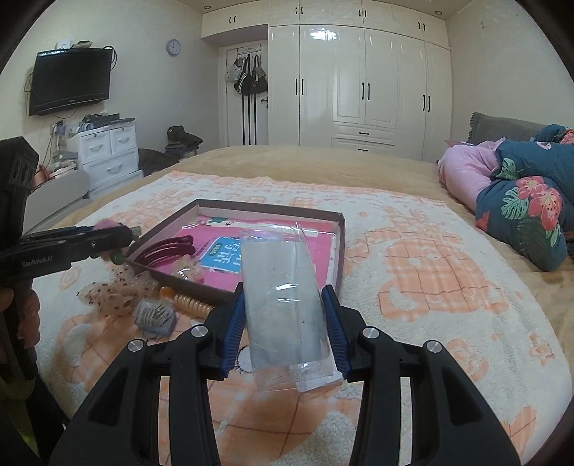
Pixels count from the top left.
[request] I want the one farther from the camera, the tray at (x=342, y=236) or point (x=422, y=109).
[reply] Ranking the tray at (x=342, y=236) and point (x=422, y=109) by depth, the farther comes out as point (x=422, y=109).
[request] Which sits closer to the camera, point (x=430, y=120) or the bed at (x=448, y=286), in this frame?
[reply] Weighing point (x=430, y=120) against the bed at (x=448, y=286) for camera distance, the nearer is the bed at (x=448, y=286).
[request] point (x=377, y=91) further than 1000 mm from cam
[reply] yep
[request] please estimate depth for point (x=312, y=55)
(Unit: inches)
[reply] Along the camera's viewing axis, point (x=312, y=55) is 77.6 in out.
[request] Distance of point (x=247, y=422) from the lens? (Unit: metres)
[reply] The depth of point (x=247, y=422) is 0.120 m.
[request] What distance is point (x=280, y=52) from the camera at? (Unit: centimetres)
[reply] From the viewpoint of this photo, point (x=280, y=52) is 201.4 cm away.
